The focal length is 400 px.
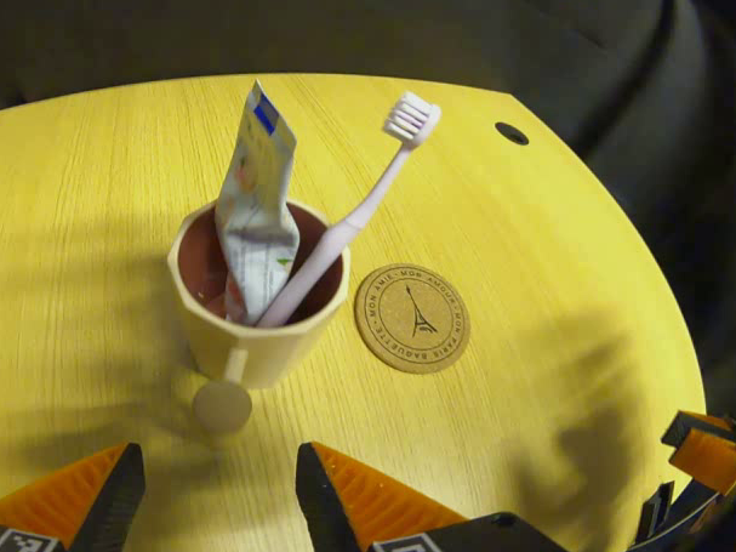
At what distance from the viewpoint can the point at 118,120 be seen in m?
0.306

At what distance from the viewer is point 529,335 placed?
30.9 cm

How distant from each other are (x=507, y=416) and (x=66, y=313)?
320 mm

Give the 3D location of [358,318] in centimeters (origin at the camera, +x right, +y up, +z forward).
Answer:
(-0.6, -3.2, 26.1)

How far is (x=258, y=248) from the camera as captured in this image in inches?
6.04

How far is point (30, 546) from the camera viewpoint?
40 mm

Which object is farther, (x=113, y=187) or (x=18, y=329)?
(x=113, y=187)

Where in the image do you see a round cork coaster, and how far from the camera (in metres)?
(412, 316), 0.277 metres

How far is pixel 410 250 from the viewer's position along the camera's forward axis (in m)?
0.314

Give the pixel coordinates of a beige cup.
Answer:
(260, 351)

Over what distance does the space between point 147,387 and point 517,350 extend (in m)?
0.271

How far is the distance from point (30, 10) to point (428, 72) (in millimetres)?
510

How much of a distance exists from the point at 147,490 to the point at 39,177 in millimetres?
306

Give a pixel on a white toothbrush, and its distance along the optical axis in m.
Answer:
(357, 216), 0.171 m

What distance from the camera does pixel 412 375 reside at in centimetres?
25.3

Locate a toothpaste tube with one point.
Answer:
(255, 198)

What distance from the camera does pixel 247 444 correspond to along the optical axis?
0.631 feet

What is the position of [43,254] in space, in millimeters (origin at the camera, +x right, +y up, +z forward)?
(-228, 20, 205)

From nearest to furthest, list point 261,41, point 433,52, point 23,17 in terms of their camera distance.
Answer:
point 23,17 < point 261,41 < point 433,52

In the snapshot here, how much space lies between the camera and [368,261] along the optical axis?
29.4 cm

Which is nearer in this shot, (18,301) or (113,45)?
(18,301)
